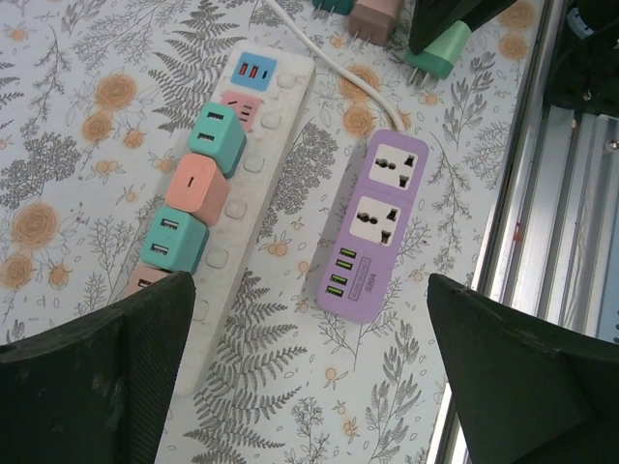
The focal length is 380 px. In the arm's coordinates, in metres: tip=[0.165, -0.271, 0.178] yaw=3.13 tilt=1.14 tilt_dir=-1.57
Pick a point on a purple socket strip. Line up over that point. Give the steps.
Purple socket strip: pixel (353, 287)
Spot straight below the gripper: (317, 311)
Error right in the picture ≈ 0.028 m
Error up in the picture ≈ 0.015 m
Picture right, in the arm's axes = (cos(yaw), sin(yaw)) = (cos(3.13), sin(3.13)) = (-1.000, 0.012)
Picture up, in the arm's axes = (-sin(yaw), cos(yaw)) = (-0.012, -1.000)
Move = error right * picture right + error up * picture up = 0.028 * (-1.000, 0.012) + 0.015 * (-0.012, -1.000) = (-0.028, -0.015) m
New position = tip + move = (0.165, -0.271) + (-0.028, -0.015) = (0.137, -0.286) m
Length of the move = sqrt((-0.028)^2 + (-0.015)^2) = 0.032 m
Lined up before moving (within 0.02 m)? 0.032 >= 0.02, so no
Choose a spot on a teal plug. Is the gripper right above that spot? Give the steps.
Teal plug: pixel (177, 237)
Spot straight below the gripper: (317, 311)
Error right in the picture ≈ -0.092 m
Error up in the picture ≈ 0.043 m
Picture right, in the arm's axes = (cos(yaw), sin(yaw)) = (cos(3.13), sin(3.13)) = (-1.000, 0.012)
Picture up, in the arm's axes = (-sin(yaw), cos(yaw)) = (-0.012, -1.000)
Move = error right * picture right + error up * picture up = -0.092 * (-1.000, 0.012) + 0.043 * (-0.012, -1.000) = (0.091, -0.044) m
New position = tip + move = (0.165, -0.271) + (0.091, -0.044) = (0.256, -0.315) m
Length of the move = sqrt(0.091^2 + (-0.044)^2) = 0.101 m
Lined up (within 0.02 m)? 0.101 >= 0.02, so no
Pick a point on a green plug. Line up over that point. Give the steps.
Green plug: pixel (437, 60)
Spot straight below the gripper: (317, 311)
Error right in the picture ≈ 0.109 m
Error up in the picture ≈ 0.218 m
Picture right, in the arm's axes = (cos(yaw), sin(yaw)) = (cos(3.13), sin(3.13)) = (-1.000, 0.012)
Picture up, in the arm's axes = (-sin(yaw), cos(yaw)) = (-0.012, -1.000)
Move = error right * picture right + error up * picture up = 0.109 * (-1.000, 0.012) + 0.218 * (-0.012, -1.000) = (-0.112, -0.217) m
New position = tip + move = (0.165, -0.271) + (-0.112, -0.217) = (0.053, -0.488) m
Length of the move = sqrt((-0.112)^2 + (-0.217)^2) = 0.244 m
Lined up before moving (within 0.02 m)? 0.244 >= 0.02, so no
